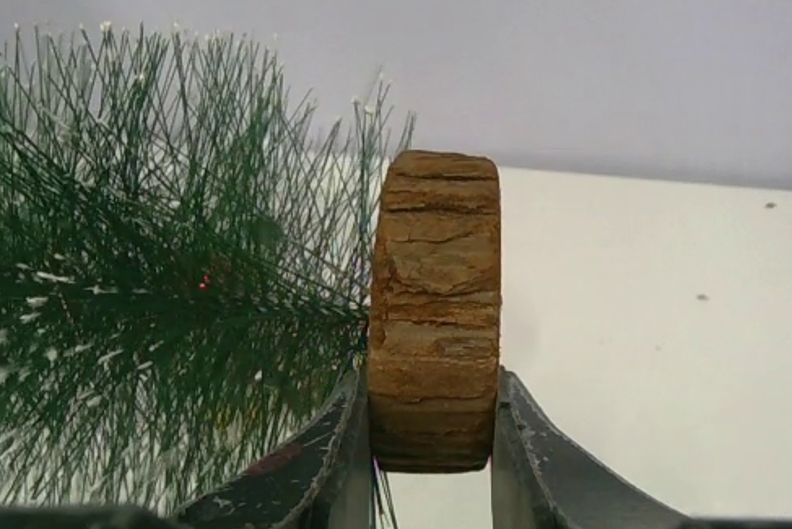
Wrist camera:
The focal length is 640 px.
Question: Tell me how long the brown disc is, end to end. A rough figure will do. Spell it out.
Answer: Seven centimetres.

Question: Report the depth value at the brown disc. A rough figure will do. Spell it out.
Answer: Twelve centimetres.

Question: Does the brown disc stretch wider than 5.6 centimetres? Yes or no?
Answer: No.

